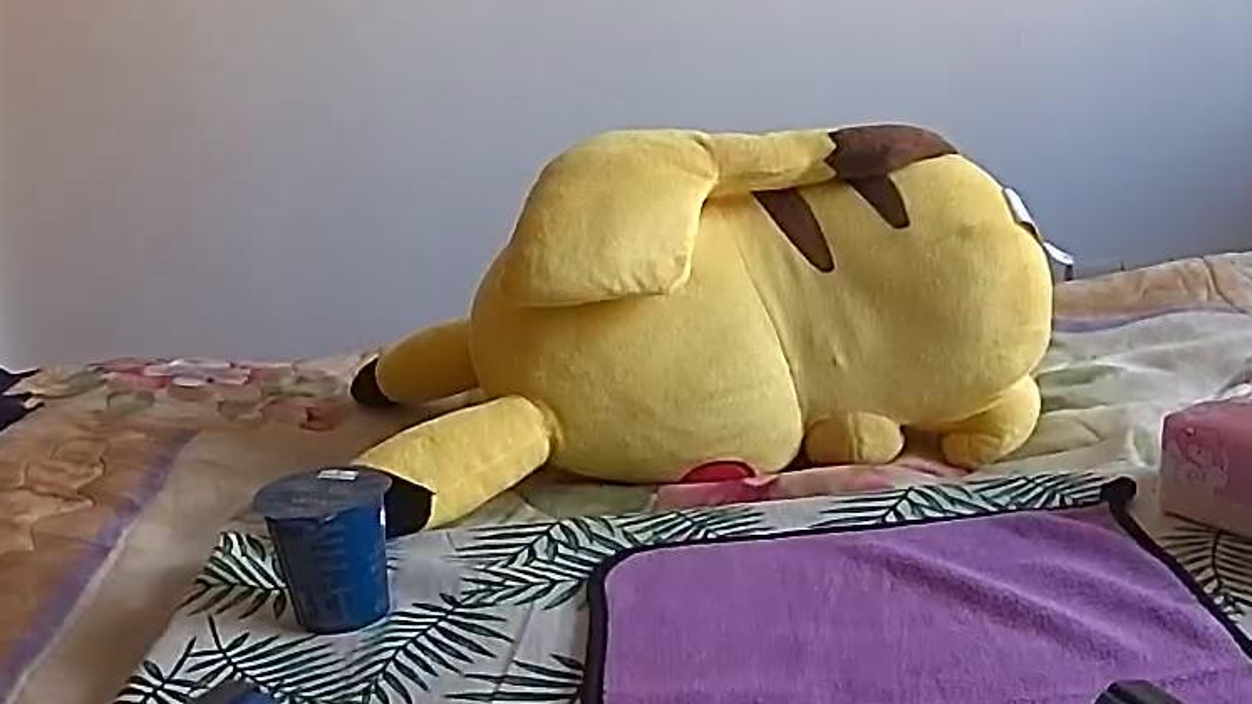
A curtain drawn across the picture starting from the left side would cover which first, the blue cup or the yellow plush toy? the blue cup
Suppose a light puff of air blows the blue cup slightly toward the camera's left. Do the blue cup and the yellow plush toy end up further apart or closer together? further apart
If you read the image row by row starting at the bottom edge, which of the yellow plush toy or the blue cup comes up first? the blue cup
